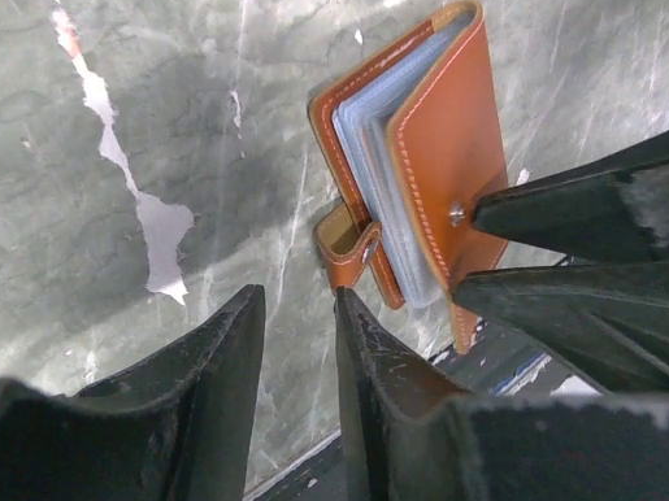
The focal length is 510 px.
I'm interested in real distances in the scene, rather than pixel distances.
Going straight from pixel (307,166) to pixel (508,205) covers 0.07 meters.
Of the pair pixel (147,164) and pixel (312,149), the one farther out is pixel (312,149).
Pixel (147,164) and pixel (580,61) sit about 0.21 meters from each other.
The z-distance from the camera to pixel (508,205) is 0.18 meters.
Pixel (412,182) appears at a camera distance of 0.14 meters.
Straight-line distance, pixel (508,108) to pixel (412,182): 0.10 meters.
